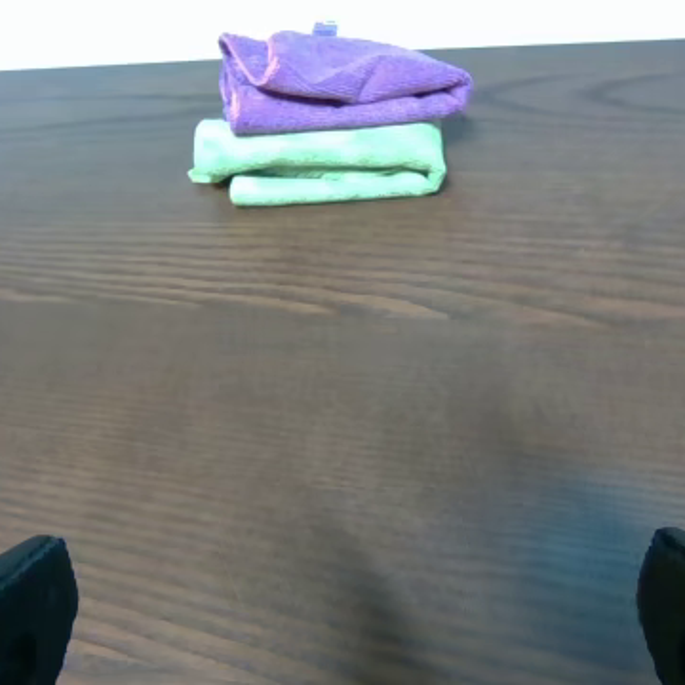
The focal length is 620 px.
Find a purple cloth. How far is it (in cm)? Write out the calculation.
Location: (305, 82)
Edge pixels: (221, 85), (468, 76)
Apparent size = sqrt((468 - 221)**2 + (85 - 76)**2) = 247 px
Physical size ~ 15.4 cm
Depth = focal length * physical size / apparent size = 620 * 15.4 / 247 = 38.7 cm
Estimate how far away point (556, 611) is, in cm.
21.2
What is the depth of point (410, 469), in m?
0.259
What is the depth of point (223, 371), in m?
0.311
